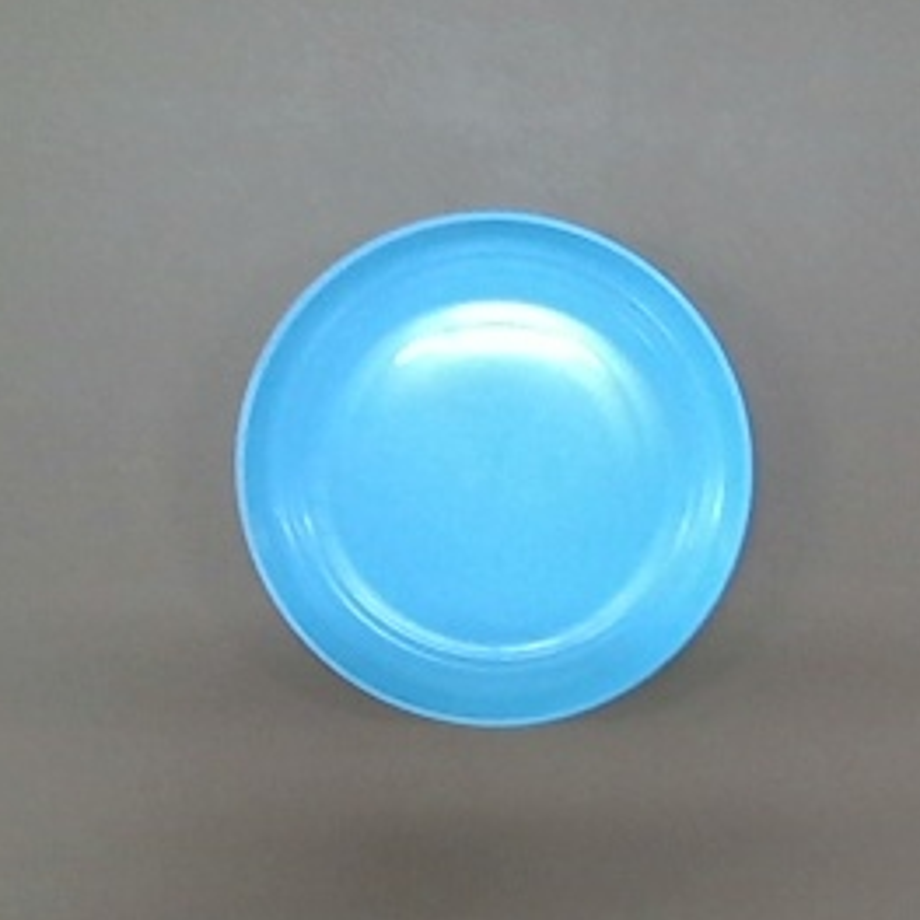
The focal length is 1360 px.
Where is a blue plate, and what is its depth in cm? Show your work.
Position in the image: (494, 470)
Endpoints: (239, 470), (750, 470)
Size in pixels = 750 − 239 = 511 px
Physical size ≈ 19.7 cm
Depth = focal length × physical size ÷ size in pixels = 1360 × 19.7 ÷ 511 = 52.4 cm
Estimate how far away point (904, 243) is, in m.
0.531
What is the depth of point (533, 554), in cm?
54.3
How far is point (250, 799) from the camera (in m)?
0.569
